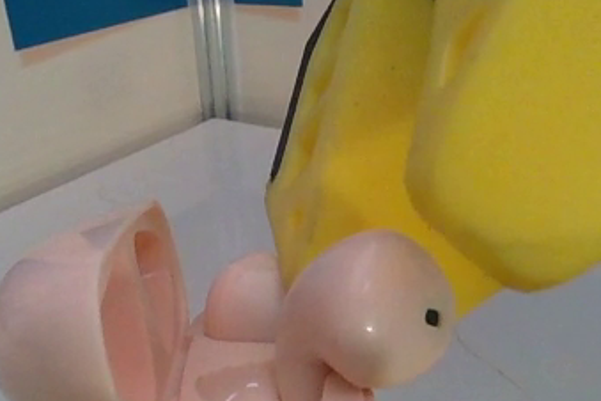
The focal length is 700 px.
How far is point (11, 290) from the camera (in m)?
0.07
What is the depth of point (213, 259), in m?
0.54
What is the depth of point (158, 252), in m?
0.09
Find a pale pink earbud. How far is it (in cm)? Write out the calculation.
Position in the image: (367, 314)
Opposite edges: (334, 246), (378, 386)
Size in pixels = √((378 - 334)² + (386 - 246)²) = 147 px
Real size ≈ 1.4 cm
Depth = focal length · real size / size in pixels = 700 · 1.4 / 147 = 6.7 cm
